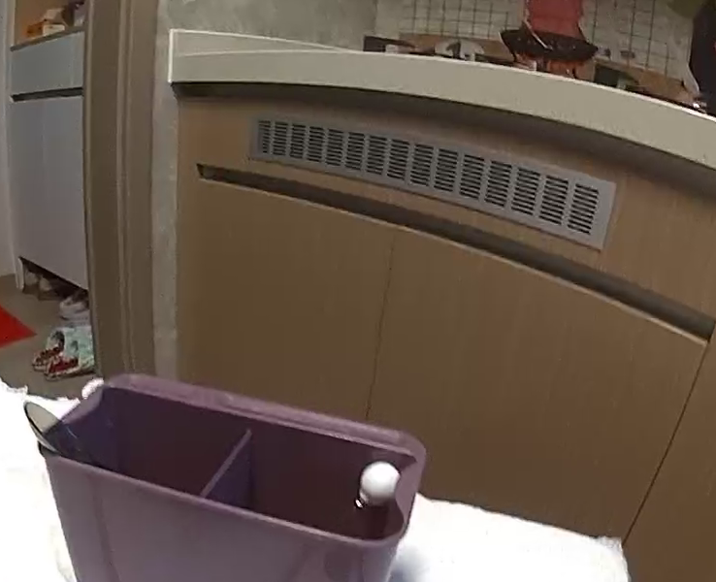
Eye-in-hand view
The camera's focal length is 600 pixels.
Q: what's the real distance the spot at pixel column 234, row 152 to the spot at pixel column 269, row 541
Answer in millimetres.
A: About 862 mm
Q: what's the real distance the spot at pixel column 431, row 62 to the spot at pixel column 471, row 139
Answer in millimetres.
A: About 109 mm
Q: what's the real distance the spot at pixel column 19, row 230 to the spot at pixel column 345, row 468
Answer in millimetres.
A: About 2210 mm
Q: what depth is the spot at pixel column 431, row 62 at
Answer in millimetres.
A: About 716 mm
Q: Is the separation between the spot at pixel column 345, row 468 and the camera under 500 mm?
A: Yes
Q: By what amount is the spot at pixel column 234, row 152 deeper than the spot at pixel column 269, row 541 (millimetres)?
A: About 769 mm
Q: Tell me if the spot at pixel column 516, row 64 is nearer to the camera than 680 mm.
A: No
